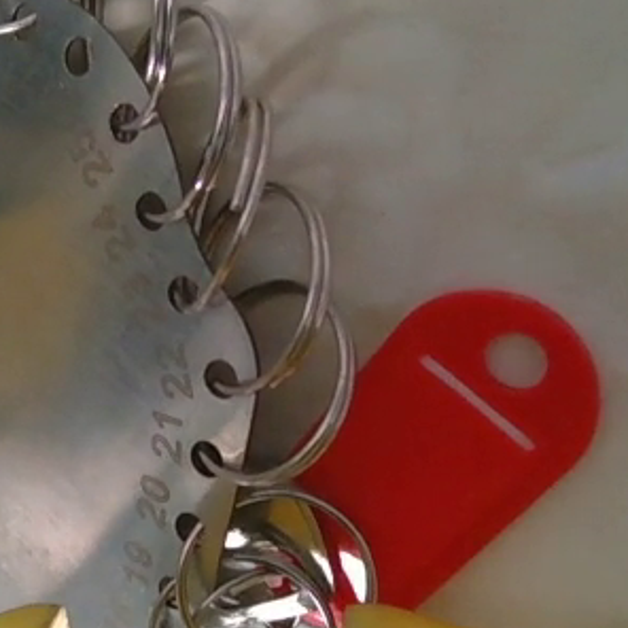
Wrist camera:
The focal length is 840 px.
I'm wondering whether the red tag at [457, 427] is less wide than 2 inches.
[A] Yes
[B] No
[A] Yes

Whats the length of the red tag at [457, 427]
1.2 inches

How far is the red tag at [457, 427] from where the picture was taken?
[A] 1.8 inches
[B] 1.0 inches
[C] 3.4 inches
[C] 3.4 inches

